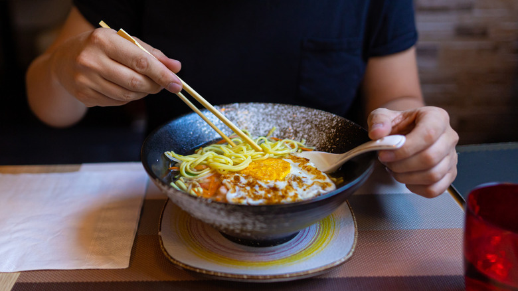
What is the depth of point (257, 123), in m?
0.485
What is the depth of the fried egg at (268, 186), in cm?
46.1
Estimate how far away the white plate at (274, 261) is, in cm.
43.6
